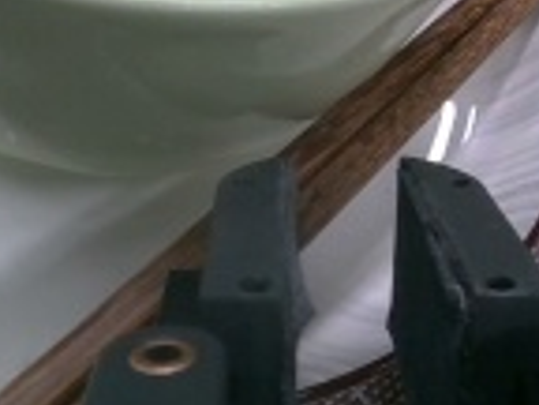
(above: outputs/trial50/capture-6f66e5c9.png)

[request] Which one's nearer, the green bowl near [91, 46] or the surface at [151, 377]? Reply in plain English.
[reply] The surface at [151, 377], I think.
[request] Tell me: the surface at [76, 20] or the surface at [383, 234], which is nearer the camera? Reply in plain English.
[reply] The closer one is the surface at [76, 20].
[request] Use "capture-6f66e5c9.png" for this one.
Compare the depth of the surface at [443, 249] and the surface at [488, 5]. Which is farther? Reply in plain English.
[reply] That's the surface at [488, 5].
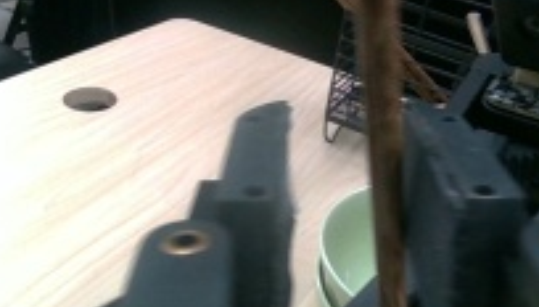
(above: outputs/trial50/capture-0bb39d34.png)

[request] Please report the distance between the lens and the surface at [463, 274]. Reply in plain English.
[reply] Roughly 7.5 centimeters.
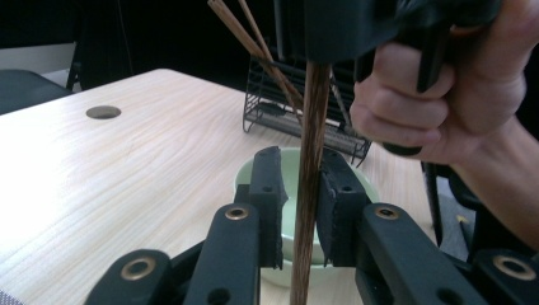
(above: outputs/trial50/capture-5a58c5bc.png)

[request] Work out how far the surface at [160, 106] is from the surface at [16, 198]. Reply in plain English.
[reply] Looks like 26.2 centimeters.
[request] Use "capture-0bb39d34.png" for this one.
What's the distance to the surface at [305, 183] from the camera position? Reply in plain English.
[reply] Its depth is about 48.2 centimeters.
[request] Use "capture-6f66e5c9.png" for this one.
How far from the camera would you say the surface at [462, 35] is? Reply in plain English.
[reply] Close to 15.3 centimeters.
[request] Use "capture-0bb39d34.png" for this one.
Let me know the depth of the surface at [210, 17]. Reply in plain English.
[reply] The surface at [210, 17] sits about 149.6 centimeters away.
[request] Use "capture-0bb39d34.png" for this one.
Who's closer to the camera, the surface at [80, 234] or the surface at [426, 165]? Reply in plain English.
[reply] the surface at [426, 165]
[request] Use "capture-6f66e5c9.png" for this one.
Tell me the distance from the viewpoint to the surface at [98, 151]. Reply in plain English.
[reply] That's 11.5 centimeters.
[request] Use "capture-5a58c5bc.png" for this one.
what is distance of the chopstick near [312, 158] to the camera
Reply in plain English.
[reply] I'd say 8.4 centimeters.
